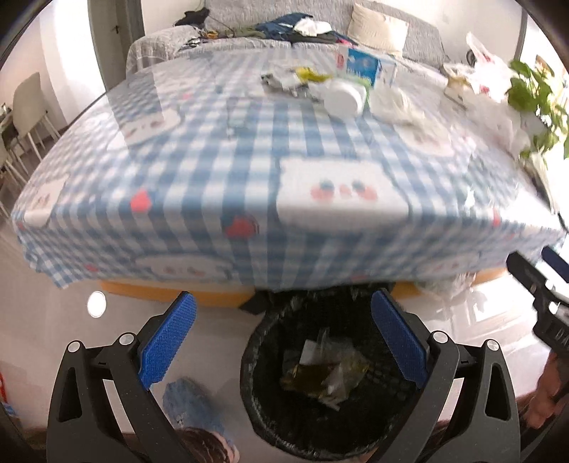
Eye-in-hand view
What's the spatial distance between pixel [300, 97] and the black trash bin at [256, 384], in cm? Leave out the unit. 39.3
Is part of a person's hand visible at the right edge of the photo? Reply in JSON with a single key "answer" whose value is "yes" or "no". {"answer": "yes"}
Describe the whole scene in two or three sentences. A table with a checked cloth stands in a room, with several small items gathered toward its far side. Below its near edge, an open black container with some litter inside sits on a pale floor. Blue gripper fingers reach in from the bottom of the view, and part of a person's hand shows at the right edge.
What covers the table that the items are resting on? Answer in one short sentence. A blue and white checked tablecloth covers the table.
